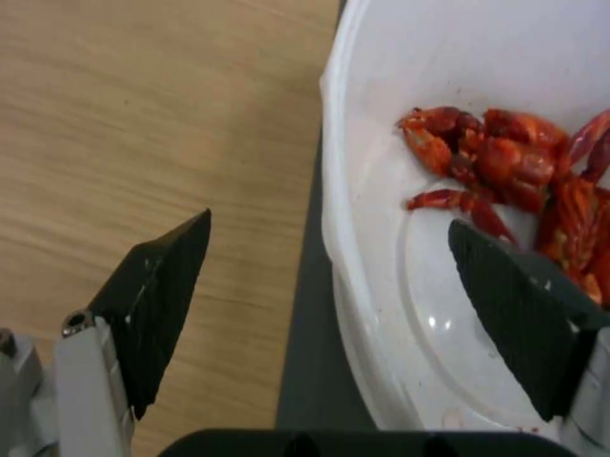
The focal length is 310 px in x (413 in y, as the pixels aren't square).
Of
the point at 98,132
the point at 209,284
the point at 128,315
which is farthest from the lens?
the point at 98,132

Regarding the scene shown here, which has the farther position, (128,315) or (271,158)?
(271,158)

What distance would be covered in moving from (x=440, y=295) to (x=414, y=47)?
0.12m

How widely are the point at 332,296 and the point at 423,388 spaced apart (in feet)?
0.20

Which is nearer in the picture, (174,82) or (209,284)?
(209,284)

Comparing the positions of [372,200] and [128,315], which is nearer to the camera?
[128,315]

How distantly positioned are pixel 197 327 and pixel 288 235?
0.07 m

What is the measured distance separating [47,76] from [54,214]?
0.297ft

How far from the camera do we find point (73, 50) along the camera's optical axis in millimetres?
226

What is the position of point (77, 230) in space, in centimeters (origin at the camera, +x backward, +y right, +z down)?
(-17.4, -13.0, 0.0)

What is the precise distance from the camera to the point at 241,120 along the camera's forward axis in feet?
0.74

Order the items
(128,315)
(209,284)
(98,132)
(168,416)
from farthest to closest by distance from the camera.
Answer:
(98,132) → (209,284) → (168,416) → (128,315)

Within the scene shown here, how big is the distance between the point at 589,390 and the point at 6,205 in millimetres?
259

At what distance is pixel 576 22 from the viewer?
0.608 feet

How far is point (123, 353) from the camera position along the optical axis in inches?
3.05

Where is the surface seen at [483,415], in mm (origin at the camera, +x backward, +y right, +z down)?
(-160, 94, 73)

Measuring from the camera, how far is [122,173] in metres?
0.19

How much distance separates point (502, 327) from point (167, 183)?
0.609ft

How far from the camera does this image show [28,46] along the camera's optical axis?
22.0 centimetres

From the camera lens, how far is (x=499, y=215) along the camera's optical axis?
0.19 m

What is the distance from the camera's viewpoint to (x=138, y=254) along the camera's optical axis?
96 millimetres

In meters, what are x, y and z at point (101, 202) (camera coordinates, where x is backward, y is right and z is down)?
(-0.183, -0.122, -0.013)

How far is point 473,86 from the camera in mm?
214
